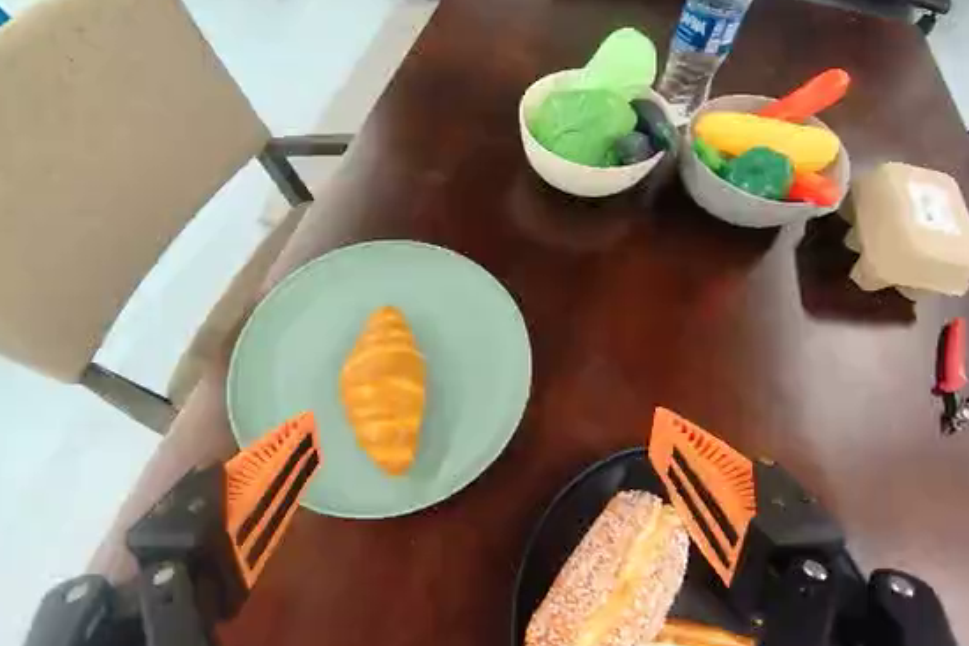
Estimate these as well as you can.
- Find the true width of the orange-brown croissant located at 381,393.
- approximately 68 mm
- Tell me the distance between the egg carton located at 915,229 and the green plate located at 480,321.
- approximately 422 mm
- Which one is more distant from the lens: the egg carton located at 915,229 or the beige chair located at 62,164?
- the beige chair
